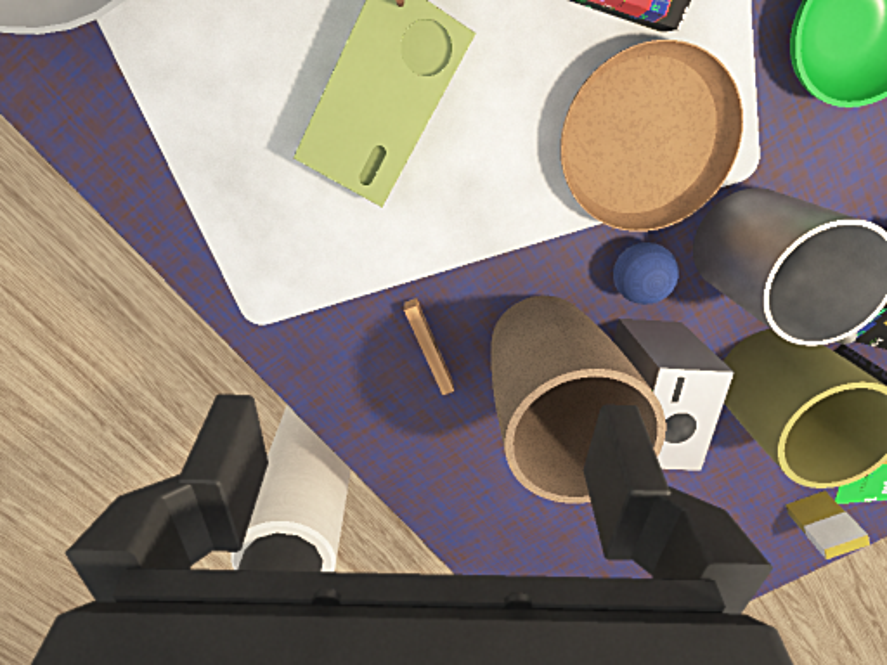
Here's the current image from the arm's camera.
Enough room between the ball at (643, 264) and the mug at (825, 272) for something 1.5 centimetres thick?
yes
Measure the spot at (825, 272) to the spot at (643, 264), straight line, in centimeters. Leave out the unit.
12.1
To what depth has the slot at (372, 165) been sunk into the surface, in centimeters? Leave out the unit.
0.6
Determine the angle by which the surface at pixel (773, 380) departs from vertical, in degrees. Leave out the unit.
1
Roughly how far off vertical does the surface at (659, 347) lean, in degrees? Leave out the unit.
0
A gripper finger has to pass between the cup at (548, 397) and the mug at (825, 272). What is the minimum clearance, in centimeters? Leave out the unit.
8.0
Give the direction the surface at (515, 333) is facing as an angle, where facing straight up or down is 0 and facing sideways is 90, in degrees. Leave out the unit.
86
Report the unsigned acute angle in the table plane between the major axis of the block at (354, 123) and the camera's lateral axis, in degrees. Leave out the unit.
60
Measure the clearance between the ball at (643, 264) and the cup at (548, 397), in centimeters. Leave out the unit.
2.7
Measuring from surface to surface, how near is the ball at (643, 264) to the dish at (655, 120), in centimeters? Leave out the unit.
0.9
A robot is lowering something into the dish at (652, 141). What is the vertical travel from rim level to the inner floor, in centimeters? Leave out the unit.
1.8
